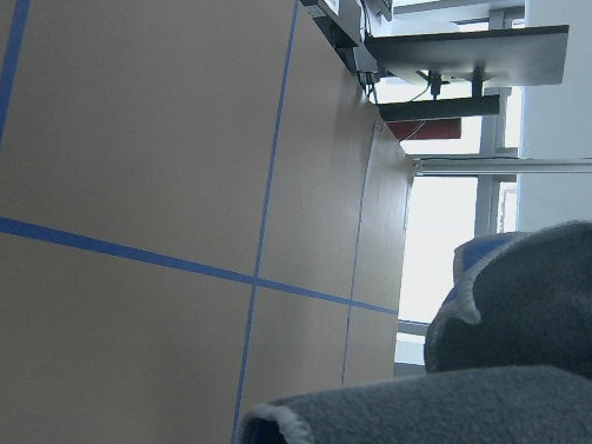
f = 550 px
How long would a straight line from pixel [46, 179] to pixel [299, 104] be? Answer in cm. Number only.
47.0

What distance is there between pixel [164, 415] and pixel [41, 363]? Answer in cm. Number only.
17.6

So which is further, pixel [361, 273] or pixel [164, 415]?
pixel [361, 273]

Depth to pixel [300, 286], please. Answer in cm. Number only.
84.0

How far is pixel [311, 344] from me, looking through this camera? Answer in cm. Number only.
89.2

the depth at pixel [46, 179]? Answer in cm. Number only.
39.6

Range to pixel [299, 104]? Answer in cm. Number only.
80.2

